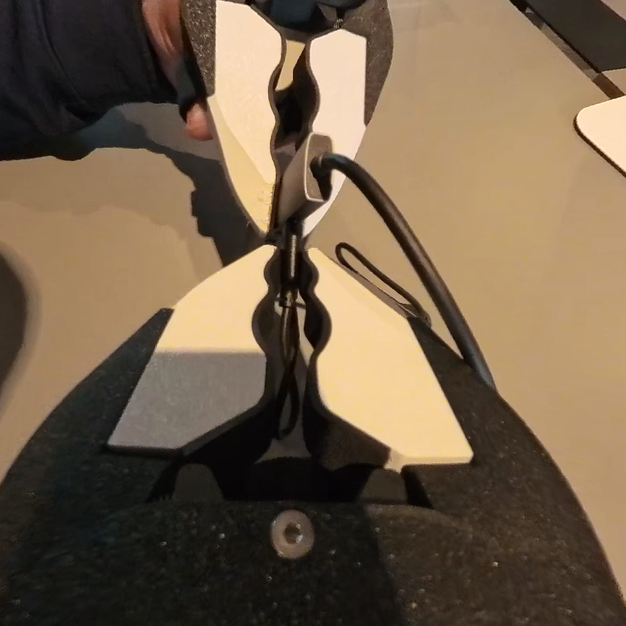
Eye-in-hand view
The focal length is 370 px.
**Question:** I want to know how far point (313,512) is from the camera.
a: 3.4in b: 2.2in
**Answer:** b

**Question:** is point (345,1) nearer to camera compared to point (589,407)
a: Yes b: No
**Answer:** a

**Question:** Guess how far point (526,91) is from the lens.
a: 9.2in b: 13.7in c: 20.4in
**Answer:** b

**Question:** Tell me how far into the scene point (108,178) sits, measured from the camera.
a: 24.8in b: 10.2in c: 38.7in d: 15.9in
**Answer:** b

**Question:** Find the distance between point (585,335) and the camera.
a: 9.9in b: 2.8in c: 5.2in d: 18.8in
**Answer:** a

**Question:** How far does point (437,498) lie from the point of view of this shot?
a: 5.3in b: 11.3in c: 1.2in d: 2.5in
**Answer:** d

